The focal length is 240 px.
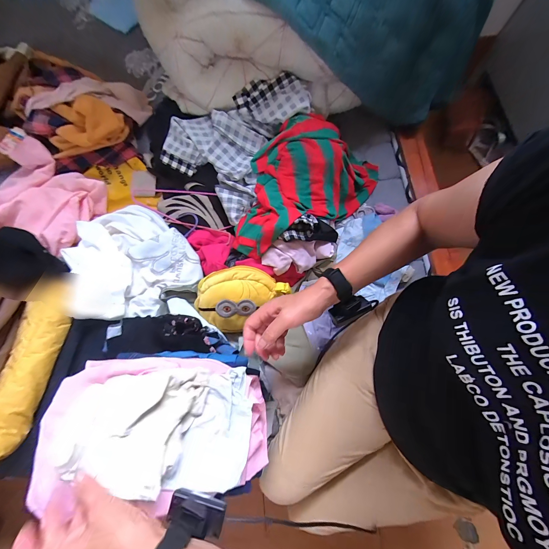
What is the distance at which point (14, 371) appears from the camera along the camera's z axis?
16.40 inches

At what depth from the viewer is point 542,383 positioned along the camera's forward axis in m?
0.179

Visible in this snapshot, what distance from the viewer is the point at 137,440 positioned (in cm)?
33.3

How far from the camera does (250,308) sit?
0.508m

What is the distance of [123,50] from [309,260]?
3.126 ft

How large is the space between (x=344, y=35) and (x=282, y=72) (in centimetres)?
15.5

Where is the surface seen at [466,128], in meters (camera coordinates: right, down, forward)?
(0.933, -0.710, 1.163)

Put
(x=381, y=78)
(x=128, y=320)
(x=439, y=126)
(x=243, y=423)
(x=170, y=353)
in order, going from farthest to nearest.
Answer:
(x=439, y=126) → (x=381, y=78) → (x=128, y=320) → (x=170, y=353) → (x=243, y=423)

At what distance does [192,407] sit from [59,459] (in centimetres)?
17.4

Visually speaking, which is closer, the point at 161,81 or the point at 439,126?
the point at 161,81

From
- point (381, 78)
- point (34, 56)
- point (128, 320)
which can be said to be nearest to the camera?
point (128, 320)

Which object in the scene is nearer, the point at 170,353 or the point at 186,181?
the point at 170,353

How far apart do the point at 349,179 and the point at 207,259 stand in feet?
1.385

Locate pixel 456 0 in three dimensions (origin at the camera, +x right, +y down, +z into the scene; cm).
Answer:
(41.5, -62.2, 54.4)

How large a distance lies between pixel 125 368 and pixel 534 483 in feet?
1.603

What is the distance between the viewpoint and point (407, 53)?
1.828 feet

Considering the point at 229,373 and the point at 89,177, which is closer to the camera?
the point at 229,373

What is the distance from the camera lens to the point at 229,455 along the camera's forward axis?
1.173ft

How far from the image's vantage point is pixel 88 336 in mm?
504

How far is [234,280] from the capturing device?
1.642ft

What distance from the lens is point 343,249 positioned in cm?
59.6

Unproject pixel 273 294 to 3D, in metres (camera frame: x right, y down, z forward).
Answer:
(-0.003, 0.044, 0.520)

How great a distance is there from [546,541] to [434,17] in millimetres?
853
